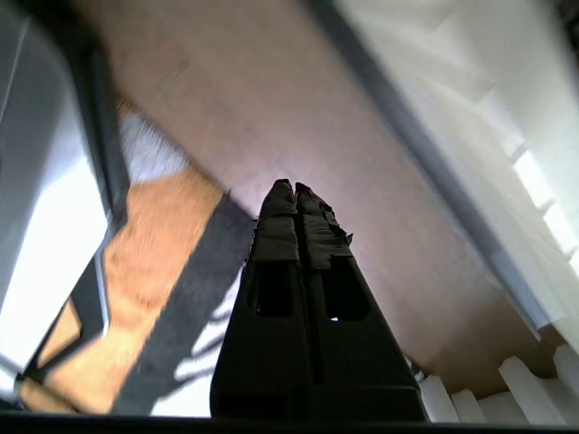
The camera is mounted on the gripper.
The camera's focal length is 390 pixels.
Prompt: please estimate depth for the point at (114, 140)
A. 11.6 inches
B. 21.9 inches
C. 6.2 inches
Response: A

Prompt: How far is the point at (228, 235) from the point at (196, 396)?
A. 8.4 inches
B. 5.4 inches
C. 13.0 inches
Response: C

Prompt: Estimate how far the point at (209, 193) lies from the point at (131, 144) in the physical scene.
A. 4.9 inches
B. 2.3 inches
Response: A

Prompt: What's the camera's distance to the point at (228, 235)?
A. 39.6 inches
B. 23.2 inches
Response: B

Prompt: Pick the nearer of the point at (209, 193) and the point at (196, 396).
A. the point at (196, 396)
B. the point at (209, 193)
Response: B

